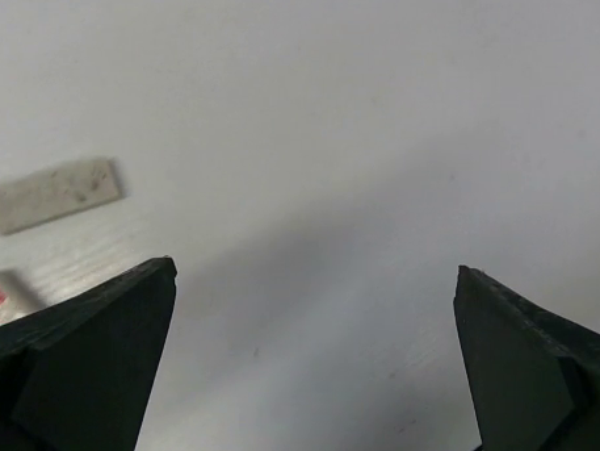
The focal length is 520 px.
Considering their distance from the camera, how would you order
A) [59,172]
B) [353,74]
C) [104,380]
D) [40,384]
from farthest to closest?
1. [353,74]
2. [59,172]
3. [104,380]
4. [40,384]

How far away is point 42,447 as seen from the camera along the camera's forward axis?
8.7 cm

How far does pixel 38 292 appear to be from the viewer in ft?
0.781

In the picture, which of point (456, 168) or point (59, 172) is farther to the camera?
point (456, 168)

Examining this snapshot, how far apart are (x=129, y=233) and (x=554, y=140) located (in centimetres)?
25.3

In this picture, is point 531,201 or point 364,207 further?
point 531,201

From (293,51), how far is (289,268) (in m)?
0.116

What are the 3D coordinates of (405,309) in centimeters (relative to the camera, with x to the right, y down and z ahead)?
(5.7, 4.5, 27.6)

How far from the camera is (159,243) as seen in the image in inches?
9.91

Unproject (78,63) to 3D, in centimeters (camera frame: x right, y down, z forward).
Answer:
(-10.6, -7.8, 25.2)

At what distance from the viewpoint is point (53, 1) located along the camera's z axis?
253 mm

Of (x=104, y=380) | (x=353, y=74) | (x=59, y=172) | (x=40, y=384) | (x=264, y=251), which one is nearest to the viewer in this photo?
(x=40, y=384)

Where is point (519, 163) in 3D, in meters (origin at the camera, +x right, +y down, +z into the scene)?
(0.132, -0.037, 0.302)

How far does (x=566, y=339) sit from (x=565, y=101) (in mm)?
277

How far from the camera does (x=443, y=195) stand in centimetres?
28.8

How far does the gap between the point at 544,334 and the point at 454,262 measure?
0.660 feet

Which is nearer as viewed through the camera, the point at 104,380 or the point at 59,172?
the point at 104,380

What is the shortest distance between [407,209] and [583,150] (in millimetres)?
130

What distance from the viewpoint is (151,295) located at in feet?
0.444

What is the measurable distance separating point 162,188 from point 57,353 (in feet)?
0.560

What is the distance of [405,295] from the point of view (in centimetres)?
27.7

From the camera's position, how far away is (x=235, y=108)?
0.267 meters

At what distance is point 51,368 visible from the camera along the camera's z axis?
0.293ft
